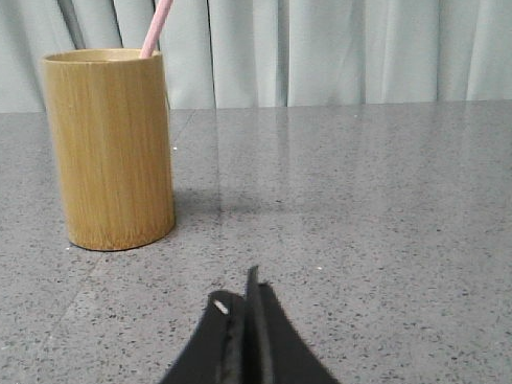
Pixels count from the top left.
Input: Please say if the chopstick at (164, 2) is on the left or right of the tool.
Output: Left.
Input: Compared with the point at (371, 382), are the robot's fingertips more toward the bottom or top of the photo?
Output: The robot's fingertips are nearer the top of the photo than the point at (371, 382).
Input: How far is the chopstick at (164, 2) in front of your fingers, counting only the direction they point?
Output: About 24.3 cm along the axis.
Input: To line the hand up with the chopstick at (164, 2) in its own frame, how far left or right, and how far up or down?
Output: Go 4.7 cm to the left and 6.5 cm up.
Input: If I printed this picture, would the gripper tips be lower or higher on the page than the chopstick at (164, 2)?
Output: In the picture, the gripper tips appear lower than the chopstick at (164, 2).
